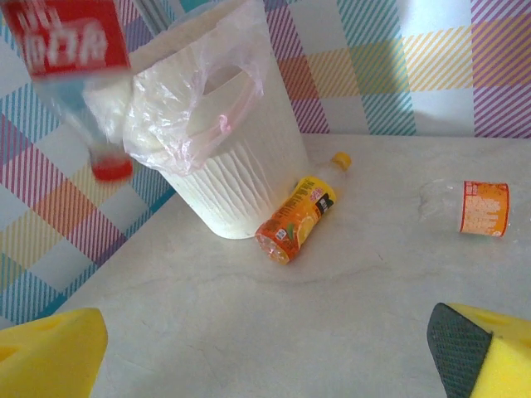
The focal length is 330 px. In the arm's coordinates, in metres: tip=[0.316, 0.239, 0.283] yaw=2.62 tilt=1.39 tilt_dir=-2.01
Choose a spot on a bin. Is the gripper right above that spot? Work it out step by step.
Bin: at (241, 177)
Spot straight below the gripper: below the picture
Offset right in the picture ~ -0.095 m
Offset up in the picture ~ 0.330 m
Picture right, in the arm's axes = (cos(yaw), sin(yaw)) = (cos(2.62), sin(2.62)) = (-0.867, 0.498)
Picture up, in the arm's axes = (-sin(yaw), cos(yaw)) = (-0.498, -0.867)
Move = offset right * picture right + offset up * picture up = -0.095 * (-0.867, 0.498) + 0.330 * (-0.498, -0.867) = (-0.082, -0.333) m
New position = tip + move = (0.316, 0.239) + (-0.082, -0.333) = (0.234, -0.094) m
Length of the move = sqrt((-0.082)**2 + (-0.333)**2) = 0.343 m
Lined up (within 0.02 m)? 0.343 >= 0.02, so no
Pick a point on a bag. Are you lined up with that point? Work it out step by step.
Bag: at (178, 109)
Spot straight below the gripper: below the picture
Offset right in the picture ~ -0.109 m
Offset up in the picture ~ 0.295 m
Picture right, in the arm's axes = (cos(yaw), sin(yaw)) = (cos(2.62), sin(2.62)) = (-0.867, 0.498)
Picture up, in the arm's axes = (-sin(yaw), cos(yaw)) = (-0.498, -0.867)
Move = offset right * picture right + offset up * picture up = -0.109 * (-0.867, 0.498) + 0.295 * (-0.498, -0.867) = (-0.052, -0.310) m
New position = tip + move = (0.316, 0.239) + (-0.052, -0.310) = (0.264, -0.071) m
Length of the move = sqrt((-0.052)**2 + (-0.310)**2) = 0.314 m
Lined up (within 0.02 m)? 0.314 >= 0.02, so no
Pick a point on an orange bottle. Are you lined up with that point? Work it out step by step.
Orange bottle: at (298, 220)
Spot straight below the gripper: below the picture
Offset right in the picture ~ -0.041 m
Offset up in the picture ~ 0.288 m
Picture right, in the arm's axes = (cos(yaw), sin(yaw)) = (cos(2.62), sin(2.62)) = (-0.867, 0.498)
Picture up, in the arm's axes = (-sin(yaw), cos(yaw)) = (-0.498, -0.867)
Move = offset right * picture right + offset up * picture up = -0.041 * (-0.867, 0.498) + 0.288 * (-0.498, -0.867) = (-0.108, -0.270) m
New position = tip + move = (0.316, 0.239) + (-0.108, -0.270) = (0.208, -0.031) m
Length of the move = sqrt((-0.108)**2 + (-0.270)**2) = 0.291 m
Lined up (within 0.02 m)? 0.291 >= 0.02, so no
